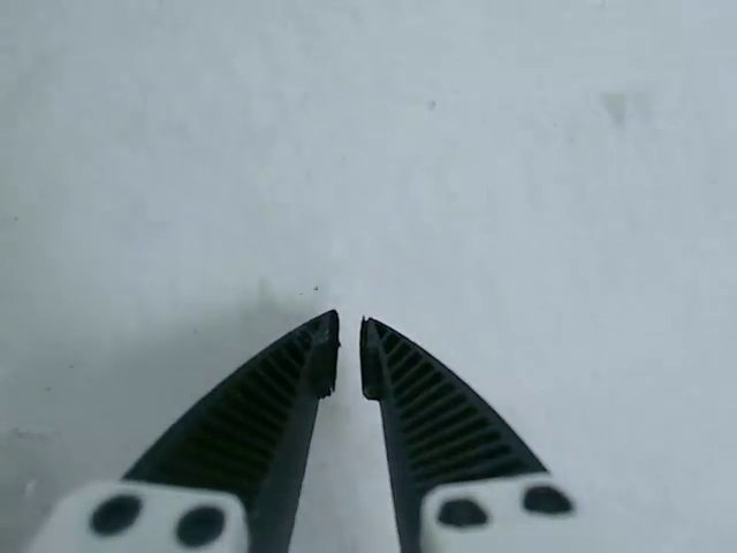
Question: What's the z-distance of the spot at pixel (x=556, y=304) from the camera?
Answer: Roughly 7.6 inches from the viewpoint.

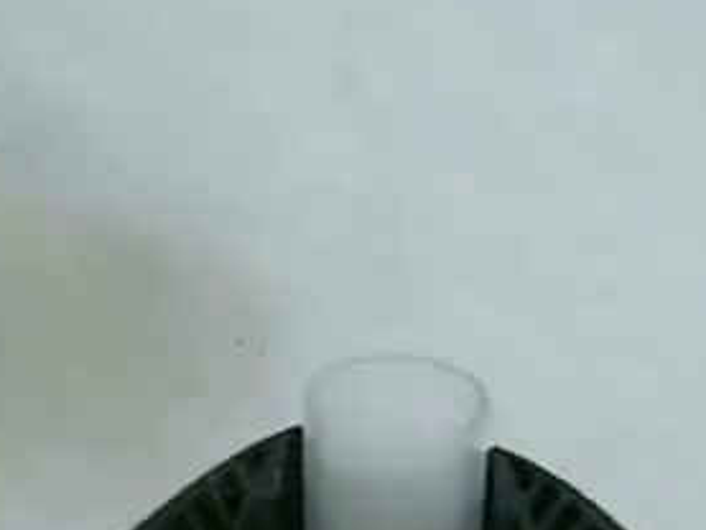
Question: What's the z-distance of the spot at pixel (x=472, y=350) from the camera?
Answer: Roughly 7.7 inches from the viewpoint.

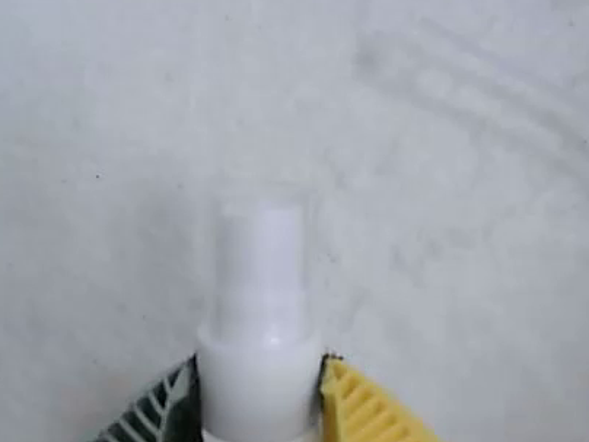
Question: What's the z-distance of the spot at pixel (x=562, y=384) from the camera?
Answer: Roughly 6.2 inches from the viewpoint.

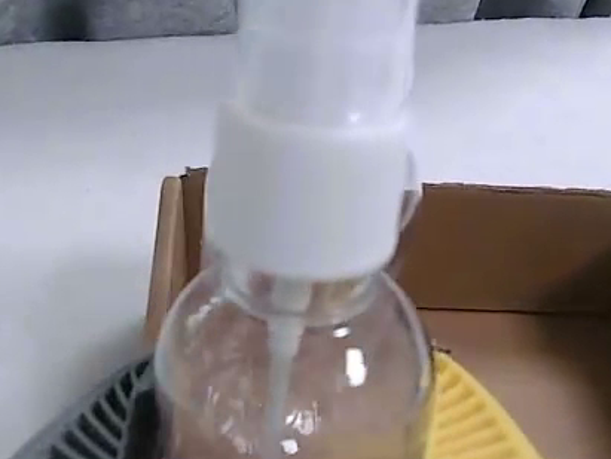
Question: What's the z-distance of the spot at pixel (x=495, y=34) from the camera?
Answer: Roughly 15.3 inches from the viewpoint.

